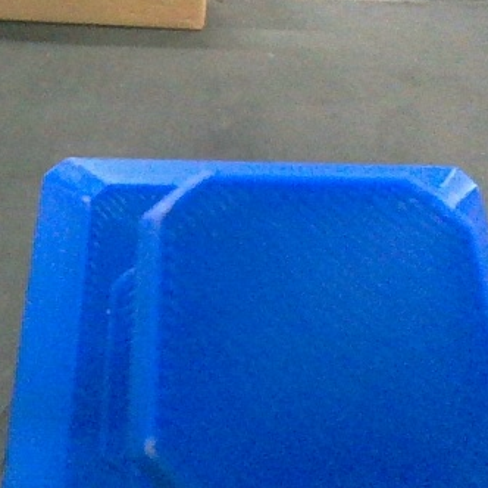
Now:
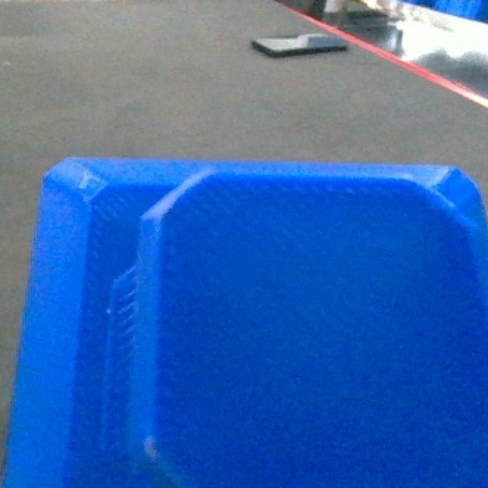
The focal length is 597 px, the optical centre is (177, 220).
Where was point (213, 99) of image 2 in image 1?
[484, 112]
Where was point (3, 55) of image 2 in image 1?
[266, 47]
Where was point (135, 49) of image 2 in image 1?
[395, 52]
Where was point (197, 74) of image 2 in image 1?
[463, 84]
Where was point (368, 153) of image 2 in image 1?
out of view
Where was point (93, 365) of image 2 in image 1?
on the gripper
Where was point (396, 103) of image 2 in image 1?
out of view
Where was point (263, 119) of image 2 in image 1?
out of view
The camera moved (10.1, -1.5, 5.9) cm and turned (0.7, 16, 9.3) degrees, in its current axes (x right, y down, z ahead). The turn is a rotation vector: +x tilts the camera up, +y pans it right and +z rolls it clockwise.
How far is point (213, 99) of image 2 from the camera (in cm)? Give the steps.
Match in image 1: (484, 112)
Lens distortion: small
Without the rotation = (484, 112) rotated by (-0.7, -16, -9.3) degrees = (277, 98)
Shift in x = 277 − 213 = 64 px
Pixels from centre = 277 − 177 = 100 px
Depth = (focal length × move right − pixels from centre × move ahead) / shift = (597 × 10.1 − 100 × 5.9) / 64 = (6029.7 − 590) / 64 = 5439.7 / 64 = 85.0 cm
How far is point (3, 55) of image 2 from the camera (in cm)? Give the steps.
Match in image 1: (266, 47)
Lens distortion: small
Without the rotation = (266, 47) rotated by (-0.7, -16, -9.3) degrees = (70, 56)
Shift in x = 70 − 3 = 67 px
Pixels from centre = 70 − 177 = -107 px
Depth = (focal length × move right − pixels from centre × move ahead) / shift = (597 × 10.1 − (-107) × 5.9) / 67 = (6029.7 − (-631.3)) / 67 = 6661 / 67 = 99.4 cm
